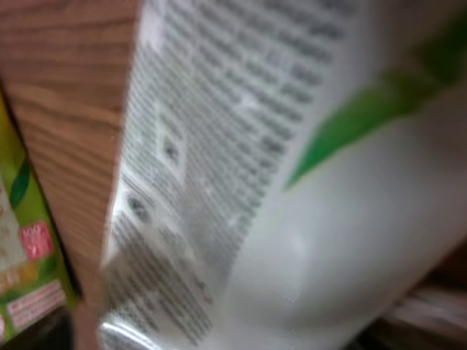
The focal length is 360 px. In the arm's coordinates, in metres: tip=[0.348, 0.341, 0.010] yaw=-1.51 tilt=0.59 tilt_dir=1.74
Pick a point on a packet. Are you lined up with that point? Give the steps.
Packet: pixel (336, 136)
Where the gripper would land: (233, 279)
Offset right in the image ≈ 0.024 m
Offset up in the image ≈ 0.054 m
Image right, in the arm's axes = (cos(yaw), sin(yaw)) = (cos(-1.51), sin(-1.51)) = (0.061, -0.998)
Image up, in the arm's axes = (-sin(yaw), cos(yaw)) = (0.998, 0.061)
Move = offset right × image right + offset up × image up = 0.024 × (0.061, -0.998) + 0.054 × (0.998, 0.061) = (0.055, -0.021) m
Goal = tip + move = (0.348, 0.341) + (0.055, -0.021) = (0.403, 0.320) m
Length of the move = √(0.055² + (-0.021)²) = 0.059 m
Lined up (within 0.02 m)? 0.059 ≥ 0.02, so no
